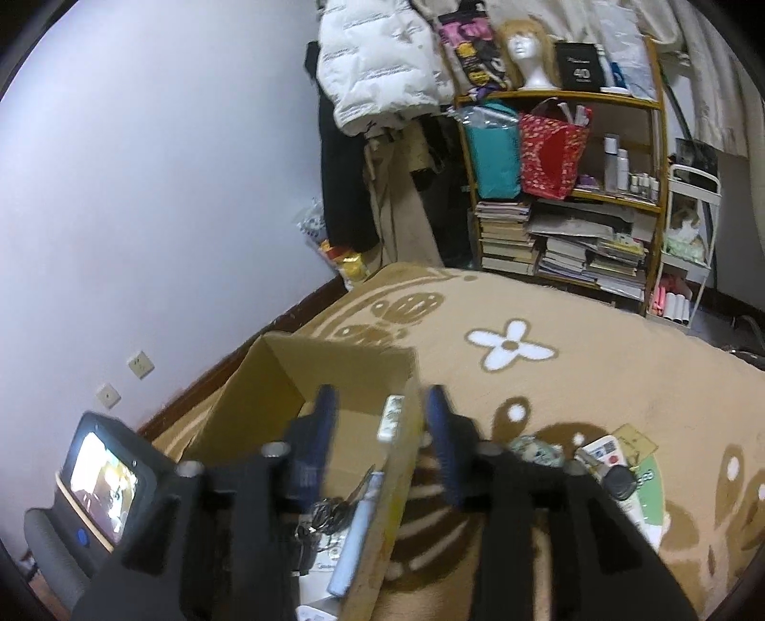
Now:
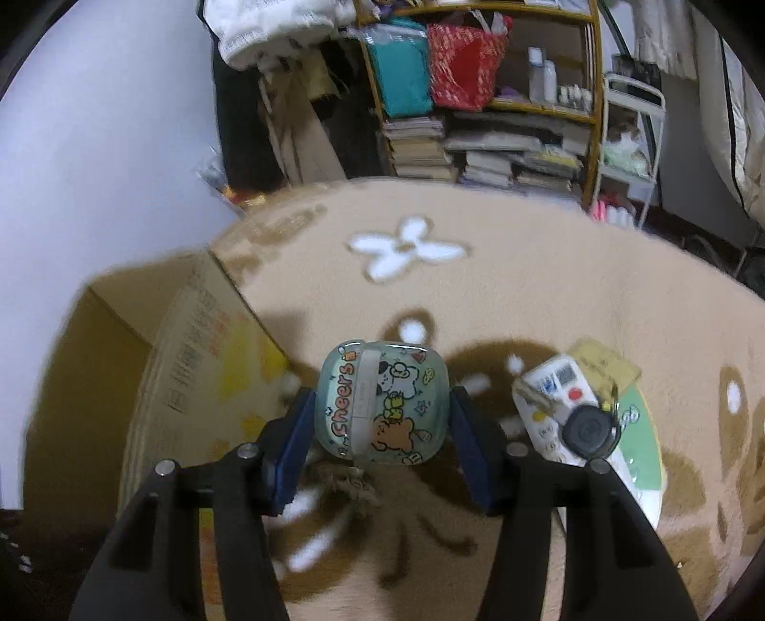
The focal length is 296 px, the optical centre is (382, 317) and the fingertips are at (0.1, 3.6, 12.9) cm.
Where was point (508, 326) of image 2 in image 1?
[578, 413]
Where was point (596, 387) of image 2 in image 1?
[627, 455]
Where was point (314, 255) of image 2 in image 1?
[440, 341]
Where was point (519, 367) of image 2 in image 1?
[581, 440]
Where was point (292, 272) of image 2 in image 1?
[425, 353]
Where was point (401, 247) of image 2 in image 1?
[507, 345]
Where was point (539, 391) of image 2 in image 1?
[592, 456]
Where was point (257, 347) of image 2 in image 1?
[418, 417]
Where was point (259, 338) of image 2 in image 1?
[419, 412]
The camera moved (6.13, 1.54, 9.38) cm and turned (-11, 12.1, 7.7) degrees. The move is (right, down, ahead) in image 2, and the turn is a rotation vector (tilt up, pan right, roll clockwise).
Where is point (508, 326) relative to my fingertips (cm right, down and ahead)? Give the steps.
Match in image 1: (578, 413)
Lens distortion: too large to triangulate
Estimated depth ≈ 19.1 cm
Right of the camera ≈ 8.7 cm
Down from the camera ≈ 0.7 cm
From the fingertips = (right, down, depth) - fingertips = (8.7, 0.7, 19.1) - (0.1, 3.6, 12.9) = (8.6, -2.9, 6.2) cm
Between the fingers? no
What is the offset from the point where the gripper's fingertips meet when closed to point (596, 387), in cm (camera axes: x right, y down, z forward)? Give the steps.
Match in image 1: (627, 455)
Lens distortion: too large to triangulate
Estimated depth ≈ 12.9 cm
Right of the camera ≈ 11.9 cm
Down from the camera ≈ 3.9 cm
From the fingertips = (right, down, depth) - fingertips = (11.9, 3.9, 12.9) - (0.1, 3.6, 12.9) = (11.8, 0.3, 0.0) cm
Between the fingers? no
